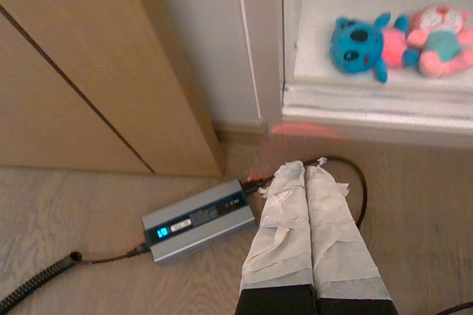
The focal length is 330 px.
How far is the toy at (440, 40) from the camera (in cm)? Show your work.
Actual span: about 11.5 cm
Opposite edges: (421, 49), (472, 27)
Span in pixels = sqrt((472 - 421)^2 + (49 - 27)^2) = 56 px
Distance = focal length * actual span / span in pixels = 330 * 11.5 / 56 = 67.8 cm
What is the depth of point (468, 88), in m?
0.708
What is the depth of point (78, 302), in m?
0.663
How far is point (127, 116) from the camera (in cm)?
53.3
